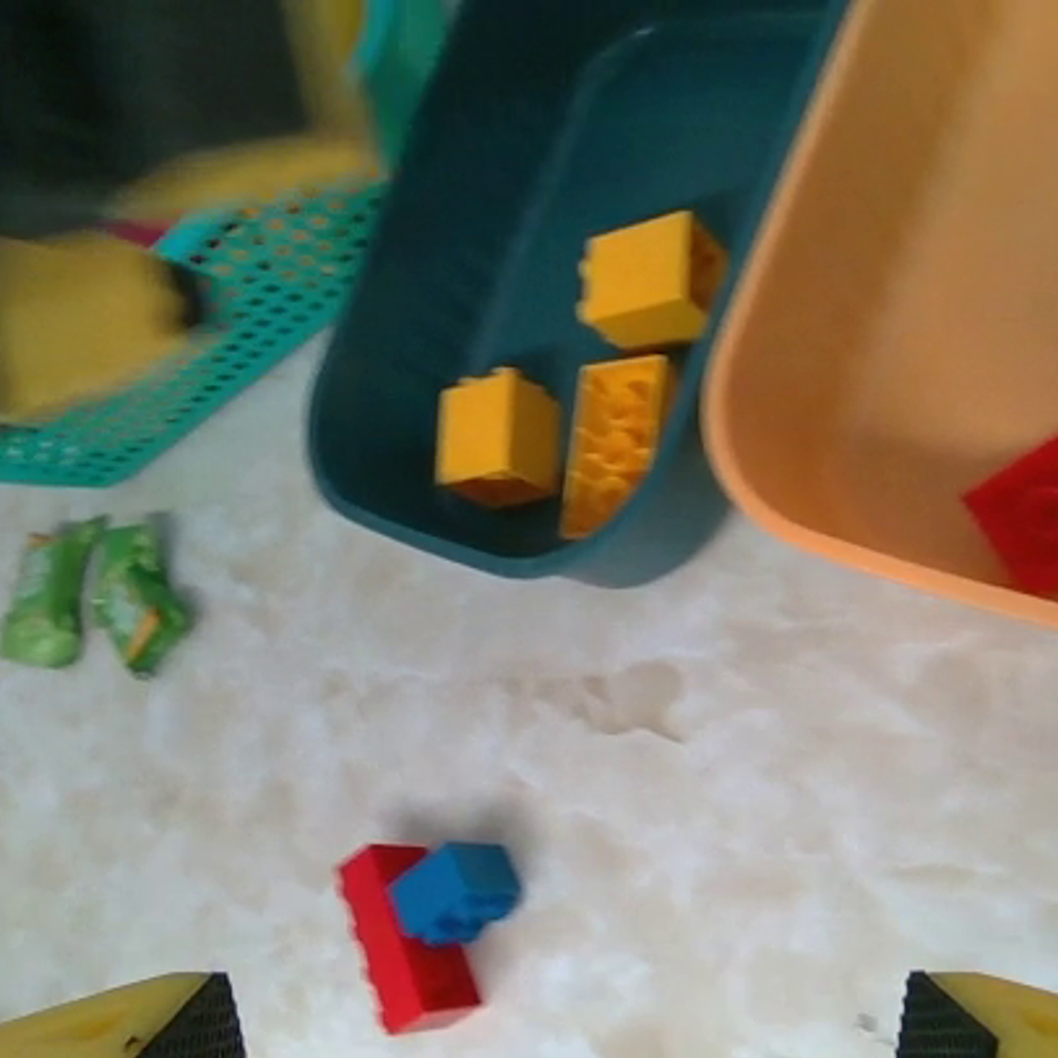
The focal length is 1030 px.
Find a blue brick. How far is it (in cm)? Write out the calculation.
Position in the image: (465, 887)
Edges: (403, 930), (509, 855)
Apparent size = √((509 − 403)² + (930 − 855)²) = 130 px
Real size ≈ 4.4 cm
Depth = focal length × real size / apparent size = 1030 × 4.4 / 130 = 34.9 cm
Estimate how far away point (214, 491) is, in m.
0.516
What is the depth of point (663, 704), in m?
0.348
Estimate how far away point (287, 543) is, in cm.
47.5
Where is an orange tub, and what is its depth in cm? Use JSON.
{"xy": [991, 144], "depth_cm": 31.8}
